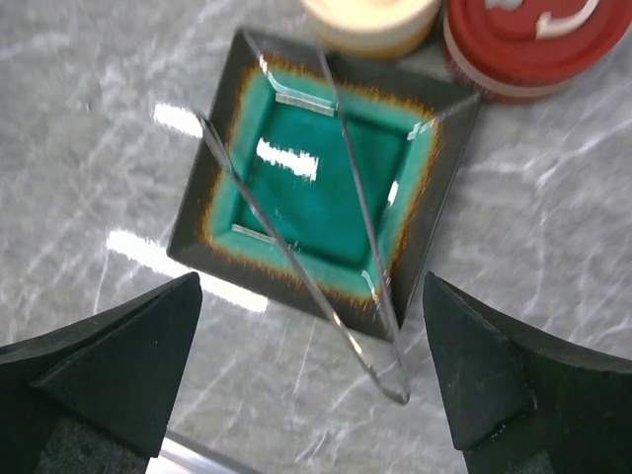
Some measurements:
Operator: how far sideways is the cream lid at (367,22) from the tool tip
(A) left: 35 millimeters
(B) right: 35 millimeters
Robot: B
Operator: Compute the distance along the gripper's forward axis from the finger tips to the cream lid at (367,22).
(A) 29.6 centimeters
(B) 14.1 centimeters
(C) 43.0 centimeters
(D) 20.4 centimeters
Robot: D
